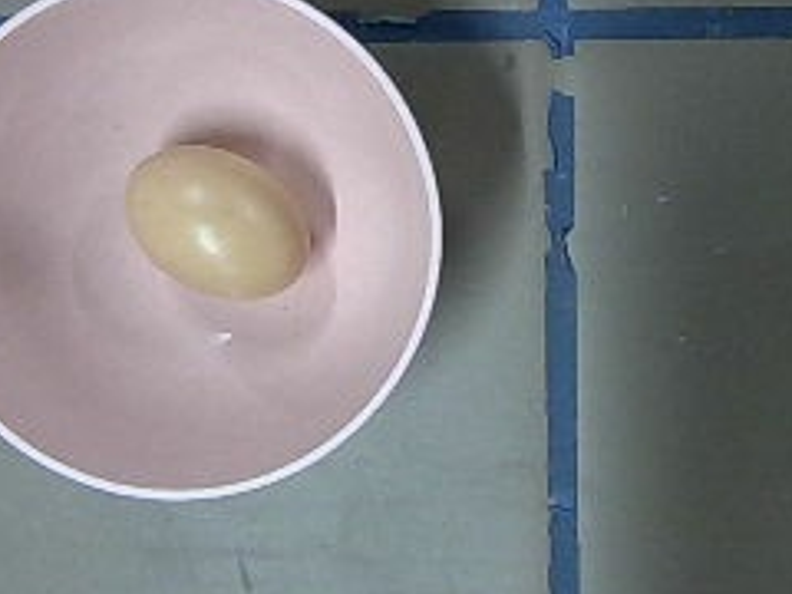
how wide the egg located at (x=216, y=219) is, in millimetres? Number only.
59
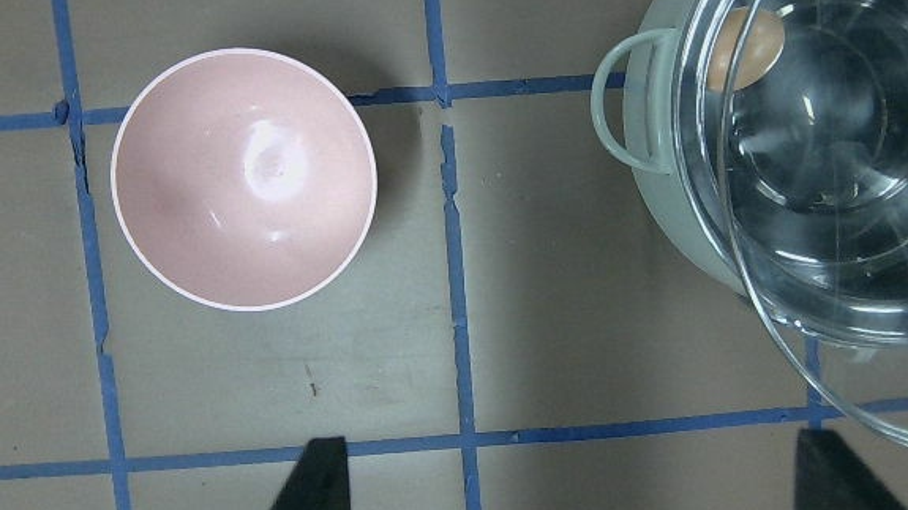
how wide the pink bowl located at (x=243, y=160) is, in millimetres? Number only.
143
